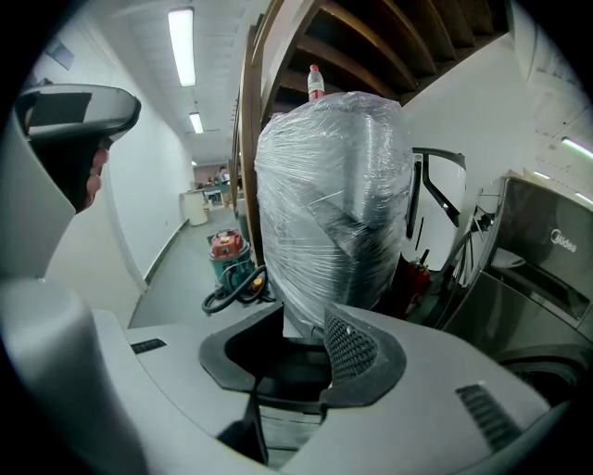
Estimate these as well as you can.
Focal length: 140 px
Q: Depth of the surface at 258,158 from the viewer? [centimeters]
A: ~57.1 cm
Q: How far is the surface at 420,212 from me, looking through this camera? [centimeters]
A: ~74.8 cm
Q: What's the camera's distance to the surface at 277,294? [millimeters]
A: ~788 mm
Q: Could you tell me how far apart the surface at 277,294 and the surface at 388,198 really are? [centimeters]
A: ~73.7 cm
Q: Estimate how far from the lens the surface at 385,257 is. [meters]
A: ~0.446 m
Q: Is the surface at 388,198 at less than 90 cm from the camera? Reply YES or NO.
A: YES
